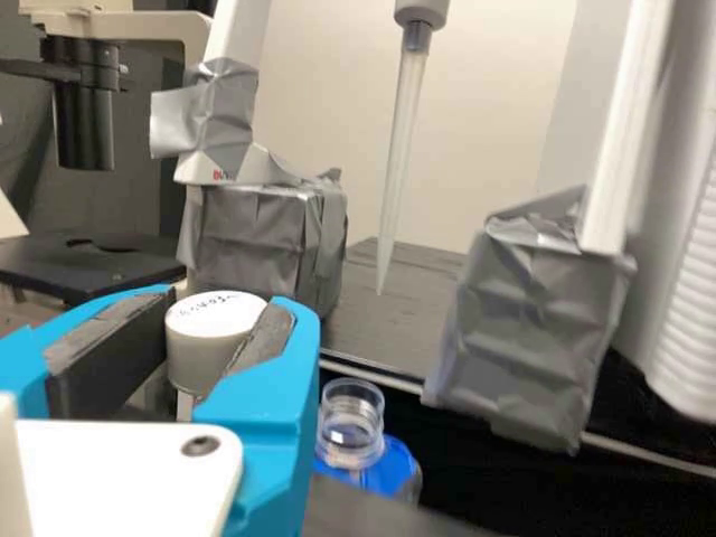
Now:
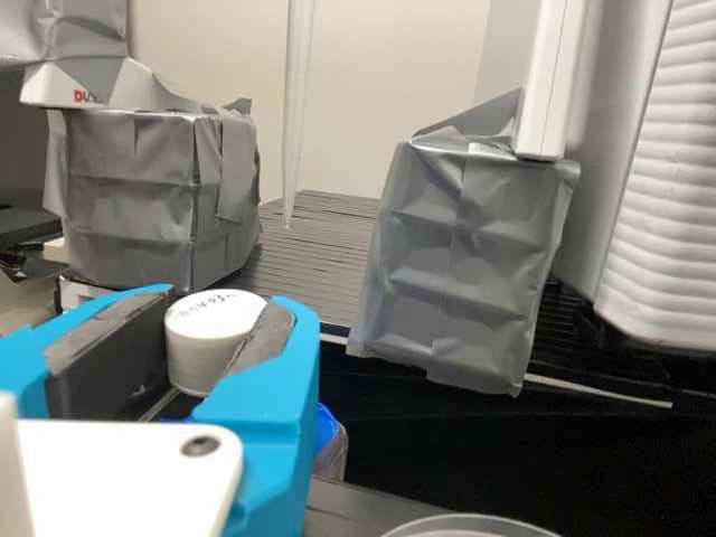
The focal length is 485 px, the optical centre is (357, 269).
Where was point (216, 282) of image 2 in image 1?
hidden
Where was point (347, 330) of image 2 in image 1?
[422, 381]
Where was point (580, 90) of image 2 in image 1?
[639, 185]
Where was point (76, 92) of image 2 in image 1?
[215, 172]
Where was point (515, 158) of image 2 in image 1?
[578, 251]
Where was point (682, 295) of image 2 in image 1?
out of view
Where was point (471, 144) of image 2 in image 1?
[540, 235]
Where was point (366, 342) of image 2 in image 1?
[439, 394]
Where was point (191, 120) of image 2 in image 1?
[304, 199]
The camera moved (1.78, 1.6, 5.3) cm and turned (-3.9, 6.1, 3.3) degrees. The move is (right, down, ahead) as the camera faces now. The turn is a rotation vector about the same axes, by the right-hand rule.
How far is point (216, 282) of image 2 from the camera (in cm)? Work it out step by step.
In image 1: hidden, so can't triangulate
Depth by eye ≈ 34.9 cm
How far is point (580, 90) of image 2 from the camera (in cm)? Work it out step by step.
In image 1: (639, 185)
Lens distortion: small
Without the rotation = (639, 185) rotated by (3.9, -6.1, -3.3) degrees = (571, 142)
Disparity in y = 142 - 90 = 52 px
Pixels from centre = 142 - 269 = -127 px
Depth = (focal length × move down - pixels from centre × move ahead) / disparity = (485 × 1.6 - (-127) × 5.3) / 52 = (776 - (-673.1)) / 52 = 1449.1 / 52 = 27.9 cm
